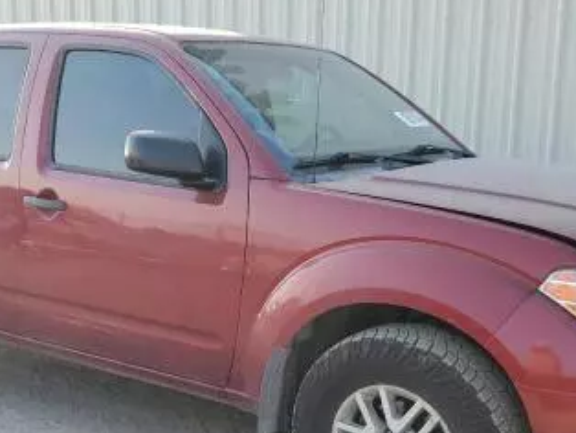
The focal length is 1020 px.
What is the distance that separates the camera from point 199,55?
4084 millimetres

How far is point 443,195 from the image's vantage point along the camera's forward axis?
3493 mm

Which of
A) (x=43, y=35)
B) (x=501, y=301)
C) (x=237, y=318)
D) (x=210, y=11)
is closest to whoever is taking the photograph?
(x=501, y=301)

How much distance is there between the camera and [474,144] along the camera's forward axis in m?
7.68

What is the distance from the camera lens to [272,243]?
141 inches

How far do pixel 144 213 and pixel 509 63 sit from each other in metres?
4.32

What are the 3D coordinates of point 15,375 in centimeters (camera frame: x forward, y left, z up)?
(535, 145, -84)

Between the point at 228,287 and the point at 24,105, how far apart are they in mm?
1341

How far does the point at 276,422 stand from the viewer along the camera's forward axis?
3.60 metres

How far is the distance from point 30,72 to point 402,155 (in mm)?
1629

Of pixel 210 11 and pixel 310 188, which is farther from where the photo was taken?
pixel 210 11

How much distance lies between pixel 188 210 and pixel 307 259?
535 millimetres

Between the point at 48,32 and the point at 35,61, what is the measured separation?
5.6 inches

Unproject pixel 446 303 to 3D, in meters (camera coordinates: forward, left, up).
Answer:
(3.20, -0.49, -0.27)

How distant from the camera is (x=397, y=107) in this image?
185 inches

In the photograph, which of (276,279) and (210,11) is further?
(210,11)

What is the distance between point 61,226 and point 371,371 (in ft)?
4.94

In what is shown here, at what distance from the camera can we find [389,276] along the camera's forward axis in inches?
131

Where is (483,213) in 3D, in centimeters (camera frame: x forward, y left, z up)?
(331, -62, 1)

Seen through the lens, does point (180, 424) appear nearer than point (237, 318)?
No

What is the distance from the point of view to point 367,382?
3371mm

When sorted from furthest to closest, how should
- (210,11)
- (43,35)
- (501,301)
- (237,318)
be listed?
(210,11)
(43,35)
(237,318)
(501,301)

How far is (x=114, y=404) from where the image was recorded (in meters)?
4.89
